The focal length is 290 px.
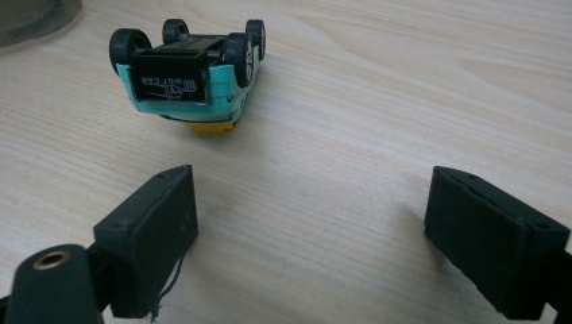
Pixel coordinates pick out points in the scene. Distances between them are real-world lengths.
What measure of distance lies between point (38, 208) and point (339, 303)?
4.39 inches

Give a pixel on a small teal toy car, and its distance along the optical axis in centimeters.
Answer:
(192, 74), 8.1 centimeters

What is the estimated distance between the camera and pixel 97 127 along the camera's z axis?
12.4 cm

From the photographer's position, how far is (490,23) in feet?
0.512

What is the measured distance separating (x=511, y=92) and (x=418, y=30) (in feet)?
0.178

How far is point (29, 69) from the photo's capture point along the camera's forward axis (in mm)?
142

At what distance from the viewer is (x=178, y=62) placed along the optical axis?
0.262 feet

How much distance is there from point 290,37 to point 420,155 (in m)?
0.088

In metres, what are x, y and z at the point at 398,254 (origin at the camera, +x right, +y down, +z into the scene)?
(0.038, 0.031, 0.098)

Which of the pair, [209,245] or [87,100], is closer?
[209,245]

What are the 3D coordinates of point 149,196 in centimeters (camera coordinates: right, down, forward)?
(-3.2, 0.8, 6.8)

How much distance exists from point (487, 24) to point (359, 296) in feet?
0.515

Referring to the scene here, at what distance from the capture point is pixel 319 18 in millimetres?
159

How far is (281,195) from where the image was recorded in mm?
108

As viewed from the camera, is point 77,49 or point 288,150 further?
point 77,49

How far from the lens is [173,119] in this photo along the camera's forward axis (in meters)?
0.105

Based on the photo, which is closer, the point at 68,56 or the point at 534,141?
the point at 534,141

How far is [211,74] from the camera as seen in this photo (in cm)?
8.3
